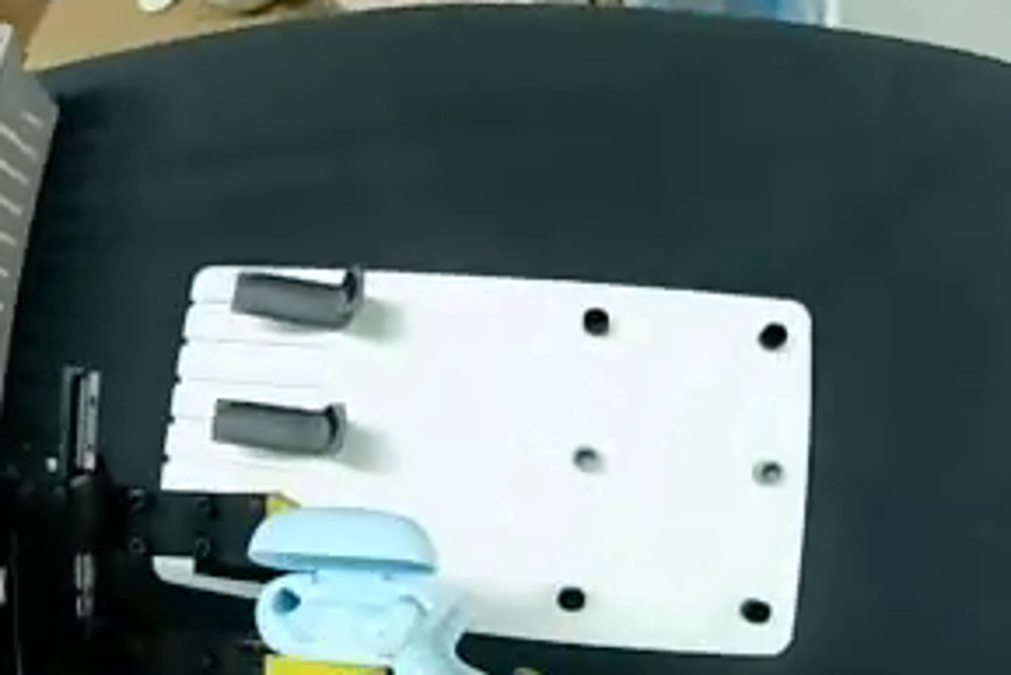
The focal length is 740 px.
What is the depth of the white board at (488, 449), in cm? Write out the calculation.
Real span ≈ 15.6 cm
Endpoints: (473, 628), (503, 280)
Span in the image = √((503 - 473)² + (628 - 280)²) = 349 px
Depth = focal length × real span / span in the image = 740 × 15.6 / 349 = 33.1 cm
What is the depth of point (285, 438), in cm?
31.0
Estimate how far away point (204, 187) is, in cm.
37.9
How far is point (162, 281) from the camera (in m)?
0.372
